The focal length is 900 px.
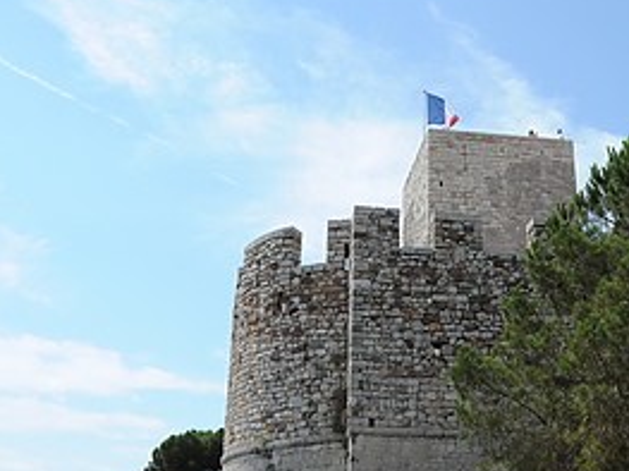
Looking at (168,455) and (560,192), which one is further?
(168,455)

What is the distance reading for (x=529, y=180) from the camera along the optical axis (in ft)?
77.6

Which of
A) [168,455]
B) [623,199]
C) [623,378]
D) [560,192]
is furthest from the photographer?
[168,455]

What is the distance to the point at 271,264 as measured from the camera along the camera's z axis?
60.0 feet

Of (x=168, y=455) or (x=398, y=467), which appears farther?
(x=168, y=455)

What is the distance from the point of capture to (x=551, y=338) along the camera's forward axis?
14431mm

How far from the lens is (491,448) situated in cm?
1530

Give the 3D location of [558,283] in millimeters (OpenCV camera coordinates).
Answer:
(4131, 812, 14941)

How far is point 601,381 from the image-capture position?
1284cm

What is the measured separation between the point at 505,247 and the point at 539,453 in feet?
30.9

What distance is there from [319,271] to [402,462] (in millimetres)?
3969

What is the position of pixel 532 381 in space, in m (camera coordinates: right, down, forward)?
(3.49, 2.33, 14.28)

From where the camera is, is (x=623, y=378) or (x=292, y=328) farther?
(x=292, y=328)

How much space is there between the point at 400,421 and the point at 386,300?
89.8 inches

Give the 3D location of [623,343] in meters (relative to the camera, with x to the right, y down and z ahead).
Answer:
(4.48, 1.57, 12.79)

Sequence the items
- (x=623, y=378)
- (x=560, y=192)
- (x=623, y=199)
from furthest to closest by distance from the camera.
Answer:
1. (x=560, y=192)
2. (x=623, y=199)
3. (x=623, y=378)

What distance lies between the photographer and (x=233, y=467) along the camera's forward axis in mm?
18029

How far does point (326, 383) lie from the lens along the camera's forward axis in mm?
16903

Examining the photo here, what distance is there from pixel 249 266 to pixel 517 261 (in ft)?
18.0

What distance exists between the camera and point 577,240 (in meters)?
14.6

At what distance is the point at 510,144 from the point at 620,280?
11.0m

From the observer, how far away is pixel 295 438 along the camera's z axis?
16809mm

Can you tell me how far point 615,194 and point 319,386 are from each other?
6.46 metres
